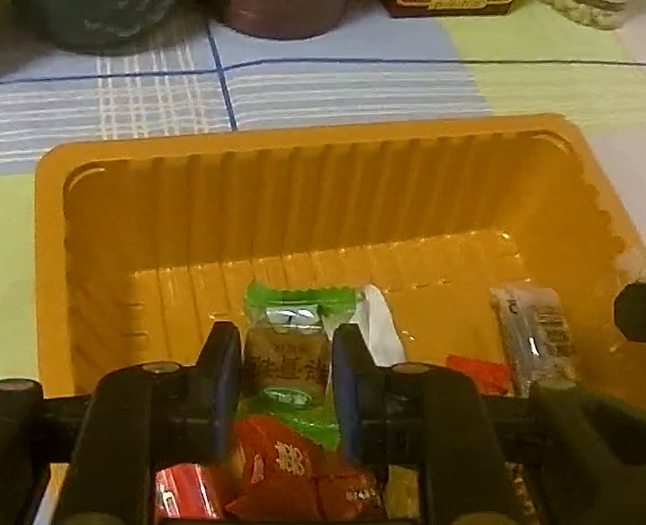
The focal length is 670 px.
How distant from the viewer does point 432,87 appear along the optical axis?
0.431 m

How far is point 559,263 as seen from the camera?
0.343m

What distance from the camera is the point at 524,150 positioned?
33.8 cm

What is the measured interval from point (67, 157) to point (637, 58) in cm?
46.1

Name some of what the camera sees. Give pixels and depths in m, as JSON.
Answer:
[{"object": "green-wrapped candy", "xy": [294, 344], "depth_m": 0.157}]

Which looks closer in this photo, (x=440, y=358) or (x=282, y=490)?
(x=282, y=490)

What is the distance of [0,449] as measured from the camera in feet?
0.248

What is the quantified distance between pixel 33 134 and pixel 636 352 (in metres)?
0.335

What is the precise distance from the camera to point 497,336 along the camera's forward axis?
338mm

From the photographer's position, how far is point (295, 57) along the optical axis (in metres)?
0.420

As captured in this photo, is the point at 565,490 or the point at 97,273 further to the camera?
the point at 97,273

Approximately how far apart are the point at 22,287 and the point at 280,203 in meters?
0.130

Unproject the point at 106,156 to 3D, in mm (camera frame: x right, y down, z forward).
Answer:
(-92, -44, 272)

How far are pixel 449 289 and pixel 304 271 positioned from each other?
0.251ft

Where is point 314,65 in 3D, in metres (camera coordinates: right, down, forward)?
(-0.005, -0.127, 0.420)

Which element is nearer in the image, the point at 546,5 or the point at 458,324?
the point at 458,324

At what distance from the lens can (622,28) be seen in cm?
52.7

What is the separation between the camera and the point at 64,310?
0.233m
